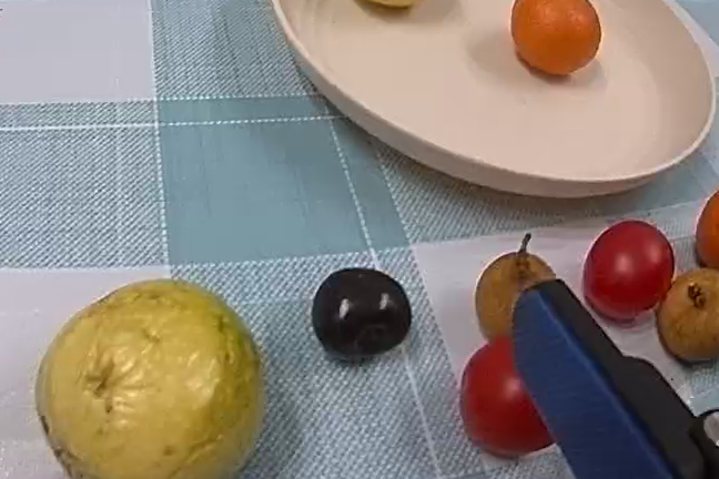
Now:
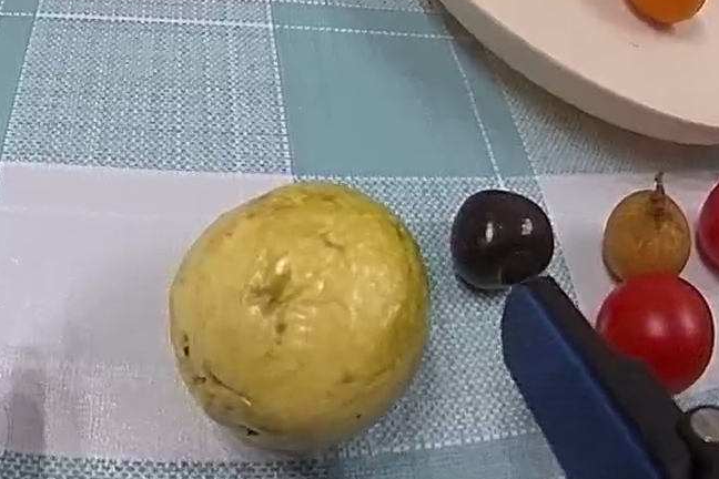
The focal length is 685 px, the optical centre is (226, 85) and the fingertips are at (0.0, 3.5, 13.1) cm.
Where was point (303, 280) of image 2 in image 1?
[125, 368]
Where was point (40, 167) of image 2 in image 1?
out of view
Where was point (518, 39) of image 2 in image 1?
[382, 119]
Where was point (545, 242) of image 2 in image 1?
[401, 314]
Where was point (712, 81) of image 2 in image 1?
[607, 128]
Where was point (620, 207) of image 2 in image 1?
[488, 271]
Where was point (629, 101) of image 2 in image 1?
[497, 168]
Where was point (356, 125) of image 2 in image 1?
[232, 214]
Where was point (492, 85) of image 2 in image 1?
[370, 161]
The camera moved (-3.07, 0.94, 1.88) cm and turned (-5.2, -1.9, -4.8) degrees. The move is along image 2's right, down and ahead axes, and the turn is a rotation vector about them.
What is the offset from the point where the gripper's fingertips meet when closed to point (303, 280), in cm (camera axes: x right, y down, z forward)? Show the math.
In image 1: (125, 368)
Lens distortion: large, but it has little effect on this depth
With the camera's turn undone = (125, 368) rotated by (5.2, 1.9, 4.8) degrees = (131, 289)
Parallax in x = 131 - 303 = -172 px
Pixels from centre = 131 - 226 = -95 px
Depth = (focal length * move right - pixels from centre * move ahead) / parallax = (685 * (-3.07) - (-95) * 1.88) / (-172) = (-2102.95 - (-178.6)) / (-172) = -1924.35 / (-172) = 11.2 cm
Right of the camera = (x - centre x) * depth / focal length = (303 - 226) * 11.2 / 685 = 1.3 cm
Down from the camera = (y - centre y) * depth / focal length = (280 - 85) * 11.2 / 685 = 3.2 cm
Offset = (right, down, depth) - fingertips = (1.3, 3.2, 11.2) - (0.0, 3.5, 13.1) = (1.3, -0.3, -1.9) cm
Is that point where the fingertips would close? yes
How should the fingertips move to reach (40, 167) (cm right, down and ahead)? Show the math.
In image 1: out of view, so can't triangulate
Depth by eye: about 17.1 cm
Right of the camera: about -4.8 cm
Down from the camera: about 2.1 cm
Offset = (right, down, depth) - fingertips = (-4.8, 2.1, 17.1) - (0.0, 3.5, 13.1) = (-4.8, -1.4, 4.0) cm
Is that point where the fingertips would close? no
